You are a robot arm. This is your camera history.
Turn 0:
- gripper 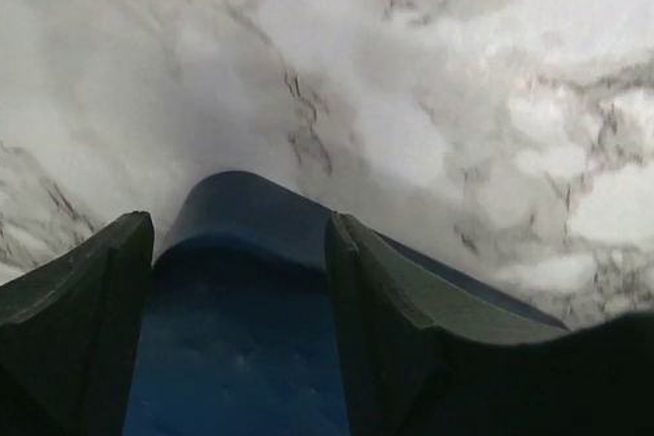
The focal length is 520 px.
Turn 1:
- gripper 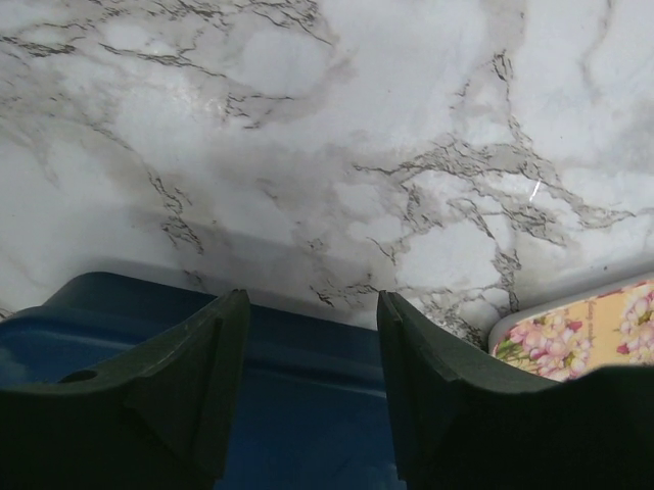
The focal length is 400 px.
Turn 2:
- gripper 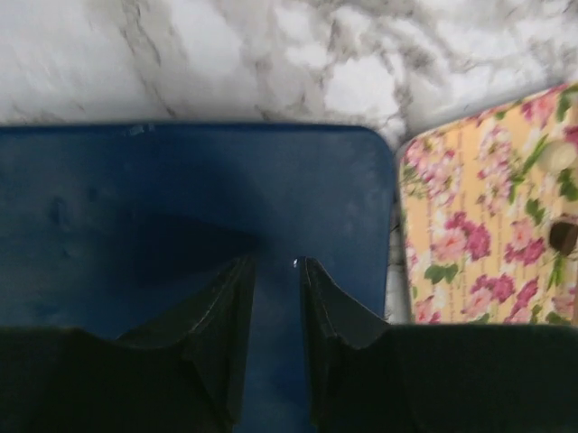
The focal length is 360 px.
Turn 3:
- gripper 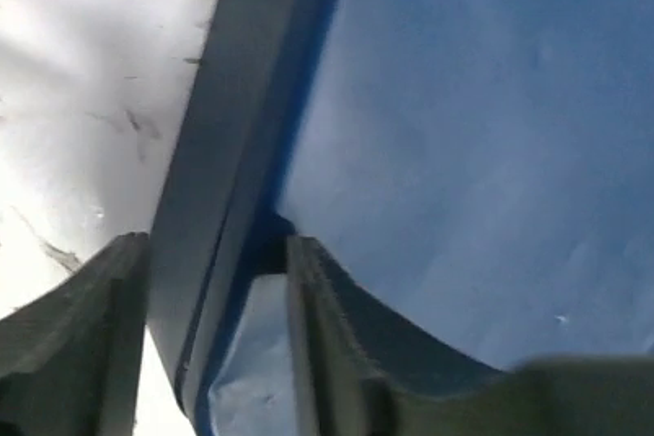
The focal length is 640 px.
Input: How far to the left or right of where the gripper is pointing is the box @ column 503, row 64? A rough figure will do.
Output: From here, 7 cm right.
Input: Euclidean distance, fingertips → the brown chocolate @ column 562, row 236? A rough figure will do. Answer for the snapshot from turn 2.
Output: The fingertips are 33 cm from the brown chocolate @ column 562, row 236.
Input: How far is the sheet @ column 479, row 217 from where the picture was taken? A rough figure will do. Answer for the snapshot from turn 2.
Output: It's roughly 30 cm from the lens.
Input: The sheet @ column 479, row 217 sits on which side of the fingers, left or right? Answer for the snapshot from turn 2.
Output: Right, I think.
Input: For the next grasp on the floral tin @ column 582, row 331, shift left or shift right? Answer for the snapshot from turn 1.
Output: Right!
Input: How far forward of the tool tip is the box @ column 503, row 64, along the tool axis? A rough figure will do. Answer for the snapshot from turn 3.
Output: 4 cm along the approach axis.
